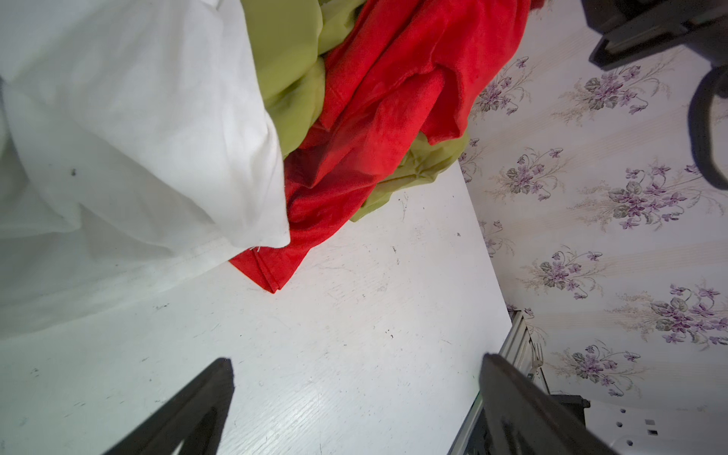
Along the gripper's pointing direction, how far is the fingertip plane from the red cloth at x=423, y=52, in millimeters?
135 mm.

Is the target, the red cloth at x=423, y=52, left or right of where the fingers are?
Right.

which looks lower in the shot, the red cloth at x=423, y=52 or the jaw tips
The jaw tips.

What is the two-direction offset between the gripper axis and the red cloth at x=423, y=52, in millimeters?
44 mm right, 107 mm up.

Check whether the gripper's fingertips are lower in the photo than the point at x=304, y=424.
No.

